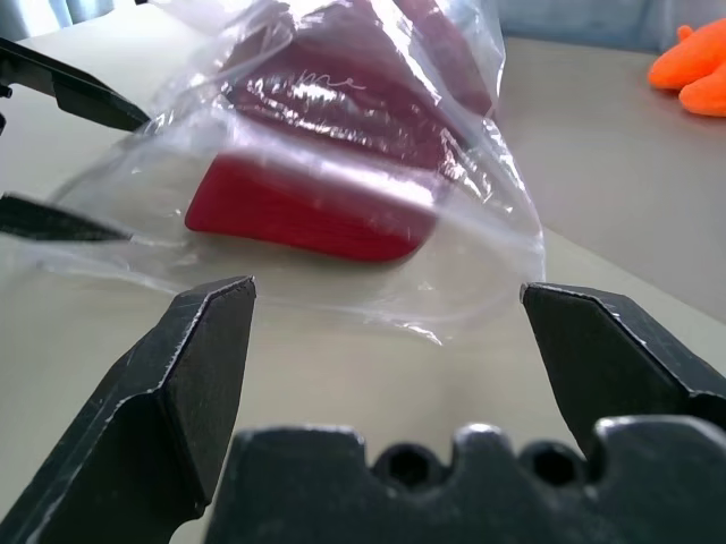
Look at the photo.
<question>Estimate the camera's range to the surface at (184, 332). Use millimetres.</question>
<answer>67 millimeters</answer>
<question>Please determine whether the surface at (698, 96) is closer to the camera than the surface at (415, 281). Yes or no?</question>
<answer>No</answer>
<question>I wonder if the surface at (166, 425) is further away from the camera than the surface at (234, 376). Yes or no?</question>
<answer>No</answer>
<question>Taking depth into account, what's the distance between the surface at (184, 332) and the surface at (708, 54)? Use millimetres.</question>
<answer>346 millimeters</answer>
<question>Distance of the surface at (200, 492) from the lens? Use millimetres.</question>
<answer>65 millimeters</answer>
<question>Can you tell how far the surface at (708, 54) is from the camera? Use millimetres.</question>
<answer>271 millimeters</answer>
<question>Give me the direct distance from the surface at (415, 281) to the surface at (200, 492). Use millimetres.</question>
<answer>137 millimeters</answer>
<question>Let me check the distance from the surface at (698, 96) to the surface at (166, 425). Use millimetres.</question>
<answer>346 millimeters</answer>
